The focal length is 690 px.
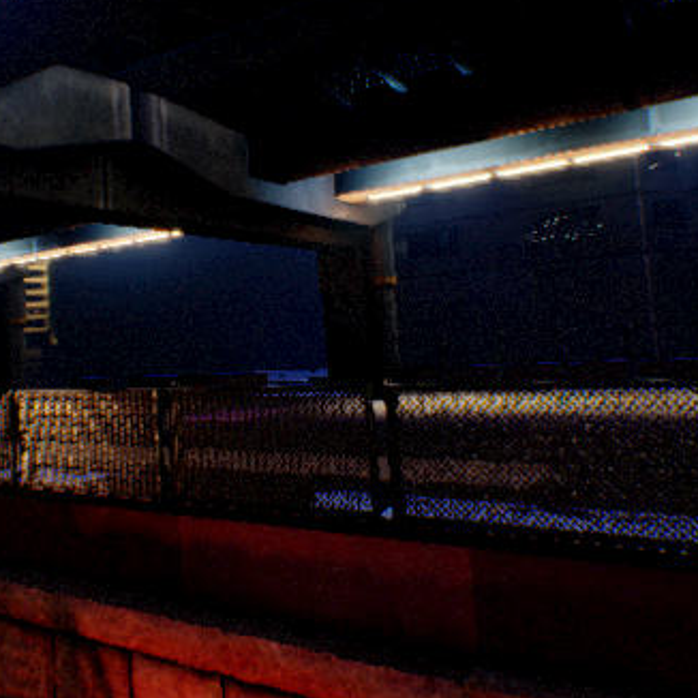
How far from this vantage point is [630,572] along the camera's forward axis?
5169 mm

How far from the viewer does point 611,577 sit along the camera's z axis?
5.23 m

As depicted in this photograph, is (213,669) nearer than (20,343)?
Yes

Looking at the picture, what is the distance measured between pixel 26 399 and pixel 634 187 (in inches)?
1316

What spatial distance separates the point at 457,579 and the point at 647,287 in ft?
108

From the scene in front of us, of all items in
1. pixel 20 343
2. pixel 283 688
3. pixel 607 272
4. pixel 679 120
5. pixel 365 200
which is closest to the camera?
pixel 283 688

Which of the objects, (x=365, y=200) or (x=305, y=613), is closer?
(x=305, y=613)

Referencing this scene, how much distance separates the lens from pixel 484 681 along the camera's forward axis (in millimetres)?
5379

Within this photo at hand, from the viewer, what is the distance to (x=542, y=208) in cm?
3704

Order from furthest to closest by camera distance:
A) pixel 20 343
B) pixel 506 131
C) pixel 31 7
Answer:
pixel 20 343 > pixel 506 131 > pixel 31 7

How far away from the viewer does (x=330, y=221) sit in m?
25.6

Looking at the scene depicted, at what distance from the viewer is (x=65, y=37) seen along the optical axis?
10.1 metres

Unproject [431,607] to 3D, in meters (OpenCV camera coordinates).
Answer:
(0.63, 2.02, 5.87)

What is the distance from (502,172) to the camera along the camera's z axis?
23278 millimetres

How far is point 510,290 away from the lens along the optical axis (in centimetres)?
3815

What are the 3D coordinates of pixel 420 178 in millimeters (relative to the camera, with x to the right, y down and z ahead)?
(2417, -6016, 23502)

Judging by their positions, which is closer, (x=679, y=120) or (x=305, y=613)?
(x=305, y=613)

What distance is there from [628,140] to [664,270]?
1714 cm

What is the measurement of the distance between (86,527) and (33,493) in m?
1.05

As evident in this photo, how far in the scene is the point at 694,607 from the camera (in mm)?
5004

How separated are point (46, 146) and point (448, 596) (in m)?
12.4

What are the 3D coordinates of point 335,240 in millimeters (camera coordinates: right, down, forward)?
(-639, -4602, 27883)

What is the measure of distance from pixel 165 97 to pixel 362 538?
1476 centimetres
